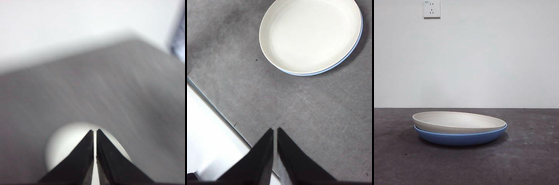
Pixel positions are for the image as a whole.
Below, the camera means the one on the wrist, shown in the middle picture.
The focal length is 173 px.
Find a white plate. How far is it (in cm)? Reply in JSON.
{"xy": [310, 34], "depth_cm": 37.4}
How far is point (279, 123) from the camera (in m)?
0.349
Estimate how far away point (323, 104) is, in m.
0.328
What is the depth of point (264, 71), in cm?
39.9
